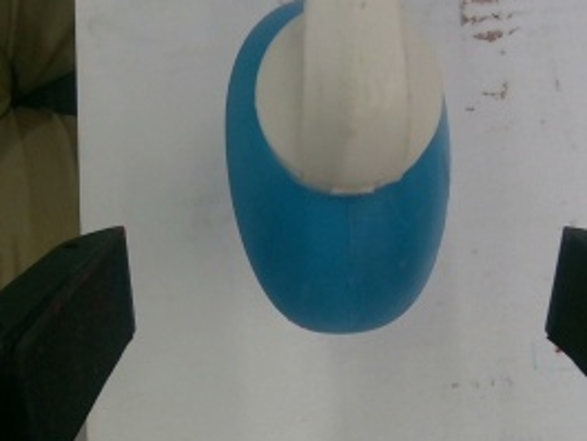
- pixel x=373, y=408 distance to camera: 26.6cm.
- pixel x=324, y=291 camera depth: 11.0cm.
- pixel x=103, y=211 range from camera: 27.5cm.
- range to pixel x=457, y=72: 27.5cm.
- Euclidean distance pixel x=103, y=211 to pixel x=373, y=408: 18.8cm.
- pixel x=497, y=12 camera distance: 27.7cm.
- distance pixel x=324, y=291 to pixel x=457, y=72: 21.2cm.
